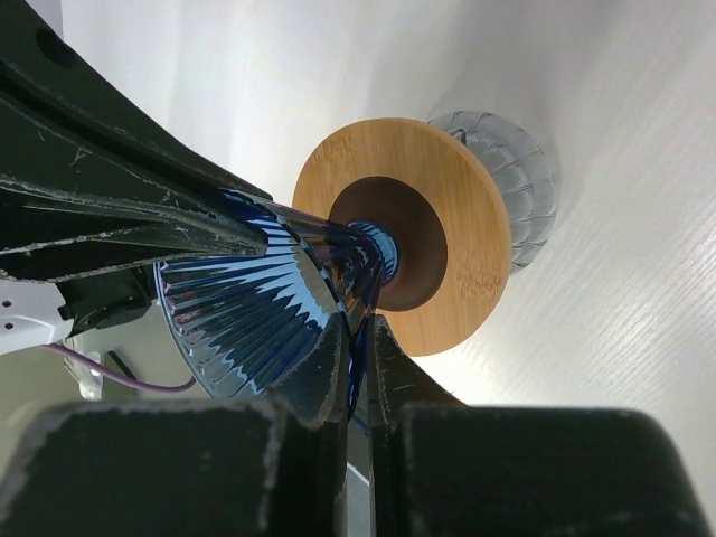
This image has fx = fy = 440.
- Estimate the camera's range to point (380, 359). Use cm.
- 9.9cm
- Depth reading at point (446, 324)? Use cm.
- 22.1cm
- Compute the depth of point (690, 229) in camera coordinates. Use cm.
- 22.9cm
